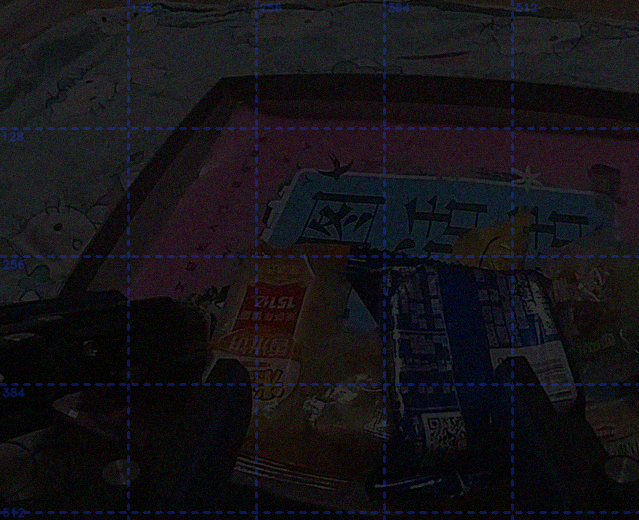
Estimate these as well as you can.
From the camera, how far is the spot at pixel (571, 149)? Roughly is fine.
Approximately 25 cm
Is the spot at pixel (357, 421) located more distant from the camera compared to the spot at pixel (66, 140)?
No
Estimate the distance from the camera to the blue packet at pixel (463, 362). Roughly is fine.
Approximately 13 cm
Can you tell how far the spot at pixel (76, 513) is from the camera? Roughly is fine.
Approximately 7 cm
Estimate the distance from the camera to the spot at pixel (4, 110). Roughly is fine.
Approximately 43 cm
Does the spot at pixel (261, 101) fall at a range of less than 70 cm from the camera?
Yes
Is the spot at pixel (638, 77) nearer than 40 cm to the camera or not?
Yes
